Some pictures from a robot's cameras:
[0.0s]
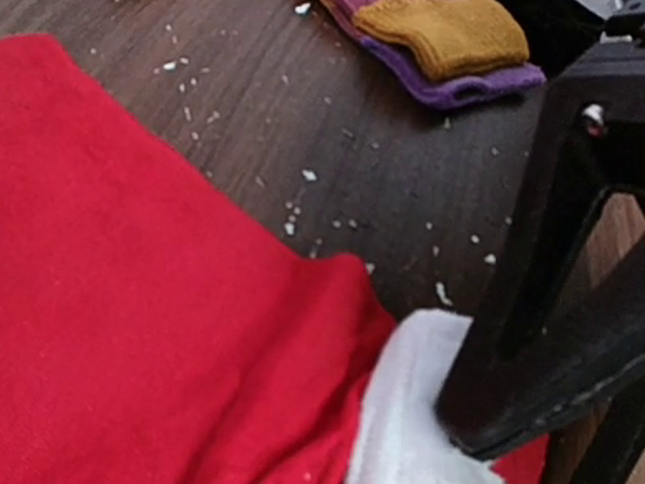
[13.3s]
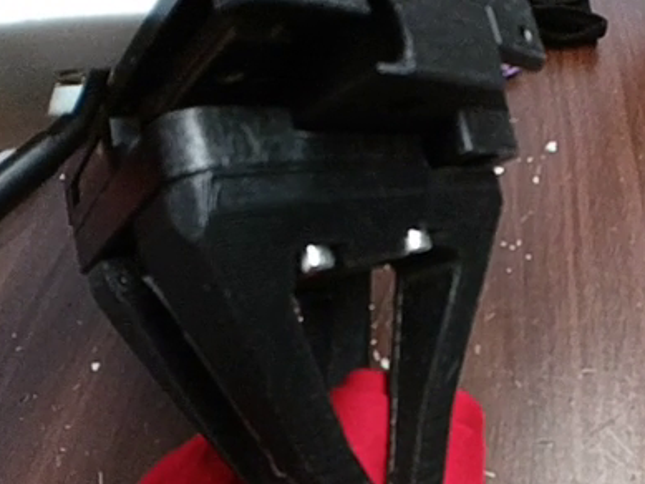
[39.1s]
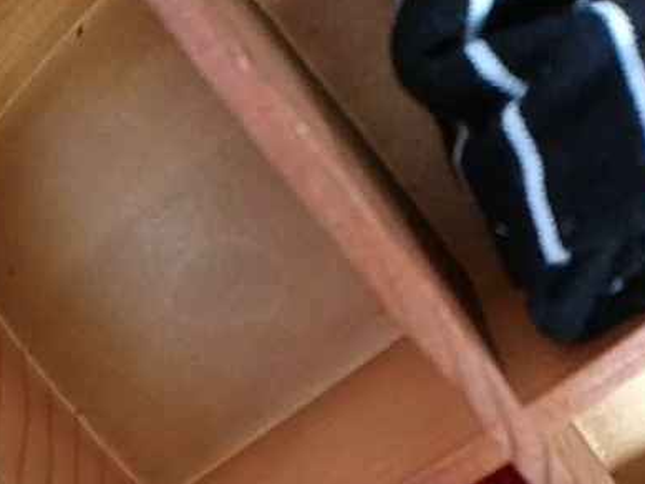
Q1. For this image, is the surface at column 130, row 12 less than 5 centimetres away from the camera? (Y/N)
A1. N

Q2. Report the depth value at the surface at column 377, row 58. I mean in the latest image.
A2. 8.8 centimetres

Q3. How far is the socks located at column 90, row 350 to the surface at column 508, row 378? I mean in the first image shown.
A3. 7.2 centimetres

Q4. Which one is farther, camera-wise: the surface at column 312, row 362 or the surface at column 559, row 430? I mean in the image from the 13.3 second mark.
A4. The surface at column 559, row 430

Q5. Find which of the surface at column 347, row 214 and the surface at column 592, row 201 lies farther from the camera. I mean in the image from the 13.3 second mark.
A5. The surface at column 592, row 201

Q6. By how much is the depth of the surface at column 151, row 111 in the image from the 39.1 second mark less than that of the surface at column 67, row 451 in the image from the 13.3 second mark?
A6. 5.3 centimetres

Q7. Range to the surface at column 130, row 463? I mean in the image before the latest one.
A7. 14.5 centimetres

